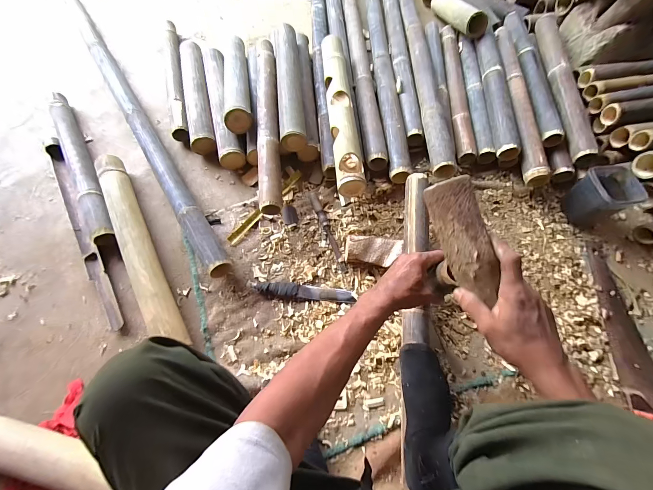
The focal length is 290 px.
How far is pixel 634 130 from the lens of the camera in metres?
0.769

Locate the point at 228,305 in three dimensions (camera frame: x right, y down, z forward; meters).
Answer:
(-0.240, 0.147, 0.696)

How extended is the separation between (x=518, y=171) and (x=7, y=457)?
129.1 cm

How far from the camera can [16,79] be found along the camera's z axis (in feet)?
3.479

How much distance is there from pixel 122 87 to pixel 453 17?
46.86 inches

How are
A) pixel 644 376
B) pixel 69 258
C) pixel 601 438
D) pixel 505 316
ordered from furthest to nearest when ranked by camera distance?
pixel 69 258, pixel 644 376, pixel 505 316, pixel 601 438

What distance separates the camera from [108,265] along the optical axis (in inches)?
28.33

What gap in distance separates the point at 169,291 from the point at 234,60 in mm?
780

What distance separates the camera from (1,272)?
0.724m

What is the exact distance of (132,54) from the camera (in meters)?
1.121

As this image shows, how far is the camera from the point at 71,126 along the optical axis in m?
0.879

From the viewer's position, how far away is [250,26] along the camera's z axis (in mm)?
1166

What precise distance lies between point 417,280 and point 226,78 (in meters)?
0.885

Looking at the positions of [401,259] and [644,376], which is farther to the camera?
[644,376]

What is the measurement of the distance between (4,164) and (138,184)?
43.9 centimetres

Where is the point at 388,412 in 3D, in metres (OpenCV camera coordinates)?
(0.130, 0.352, 0.602)

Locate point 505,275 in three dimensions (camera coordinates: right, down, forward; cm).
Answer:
(22.7, 3.9, 36.3)

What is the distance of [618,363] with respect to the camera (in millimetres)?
626

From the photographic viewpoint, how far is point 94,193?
763 millimetres

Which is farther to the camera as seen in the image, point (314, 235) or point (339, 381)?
point (314, 235)

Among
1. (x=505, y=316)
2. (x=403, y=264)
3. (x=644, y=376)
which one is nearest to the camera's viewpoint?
(x=505, y=316)

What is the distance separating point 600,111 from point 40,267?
161.0 centimetres

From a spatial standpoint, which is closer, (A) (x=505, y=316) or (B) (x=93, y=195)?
(A) (x=505, y=316)
